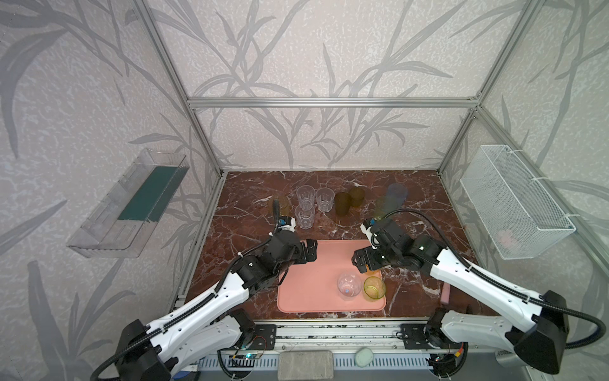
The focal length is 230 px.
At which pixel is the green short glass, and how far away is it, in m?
(374, 288), 0.844 m
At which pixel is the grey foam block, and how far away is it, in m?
(293, 365), 0.679 m
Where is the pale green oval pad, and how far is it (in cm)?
(364, 357), 69.8 cm
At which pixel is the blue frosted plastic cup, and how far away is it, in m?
(396, 194), 1.007 m
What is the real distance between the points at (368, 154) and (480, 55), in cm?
58.1
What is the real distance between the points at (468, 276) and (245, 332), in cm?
58.0
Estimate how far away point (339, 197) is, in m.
1.023
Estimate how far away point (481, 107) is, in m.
0.969
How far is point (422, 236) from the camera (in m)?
0.555
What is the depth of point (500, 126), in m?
0.876
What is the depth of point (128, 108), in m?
0.702
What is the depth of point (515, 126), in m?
0.818
